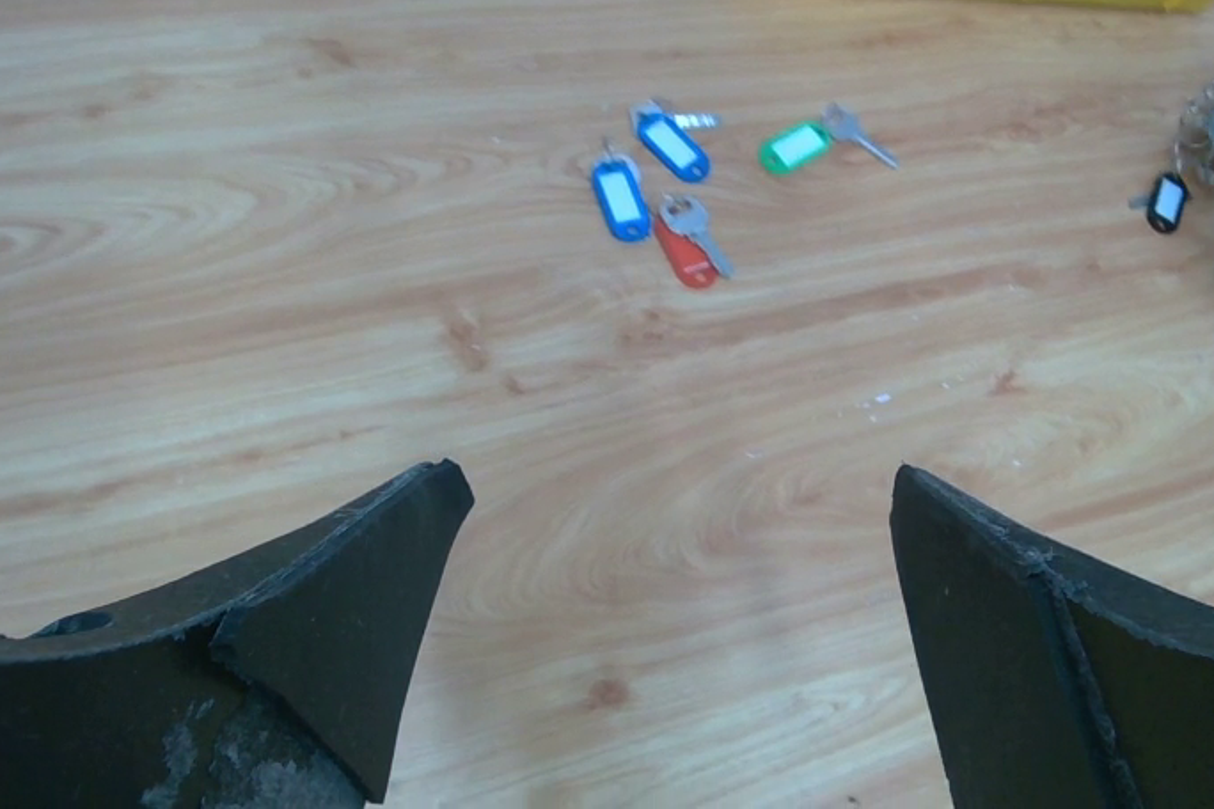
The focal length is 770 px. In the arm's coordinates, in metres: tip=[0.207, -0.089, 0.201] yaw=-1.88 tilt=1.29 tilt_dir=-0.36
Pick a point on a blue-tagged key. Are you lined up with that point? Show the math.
Blue-tagged key: at (616, 174)
Spot straight below the gripper: (581, 604)
Error right in the picture ≈ 0.004 m
Error up in the picture ≈ 0.220 m
Picture right, in the arm's axes = (cos(yaw), sin(yaw)) = (cos(-1.88), sin(-1.88)) = (-0.304, -0.953)
Picture up, in the arm's axes = (-sin(yaw), cos(yaw)) = (0.953, -0.304)
Move = error right × picture right + error up × picture up = 0.004 × (-0.304, -0.953) + 0.220 × (0.953, -0.304) = (0.208, -0.071) m
New position = tip + move = (0.207, -0.089) + (0.208, -0.071) = (0.415, -0.160) m
Length of the move = √(0.208² + (-0.071)²) = 0.220 m
Lined up (within 0.02 m)? 0.220 ≥ 0.02, so no
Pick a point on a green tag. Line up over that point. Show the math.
Green tag: at (804, 142)
Spot straight below the gripper: (581, 604)
Error right in the picture ≈ 0.111 m
Error up in the picture ≈ 0.260 m
Picture right, in the arm's axes = (cos(yaw), sin(yaw)) = (cos(-1.88), sin(-1.88)) = (-0.304, -0.953)
Picture up, in the arm's axes = (-sin(yaw), cos(yaw)) = (0.953, -0.304)
Move = error right × picture right + error up × picture up = 0.111 × (-0.304, -0.953) + 0.260 × (0.953, -0.304) = (0.214, -0.185) m
New position = tip + move = (0.207, -0.089) + (0.214, -0.185) = (0.421, -0.274) m
Length of the move = √(0.214² + (-0.185)²) = 0.283 m
Lined up already (within 0.02 m)? 0.283 ≥ 0.02, so no
